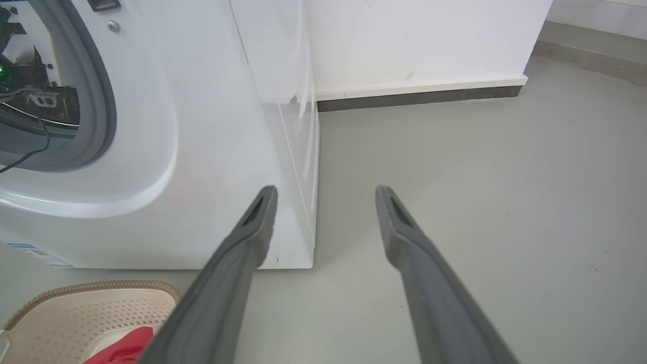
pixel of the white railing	not in frame
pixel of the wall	(404, 40)
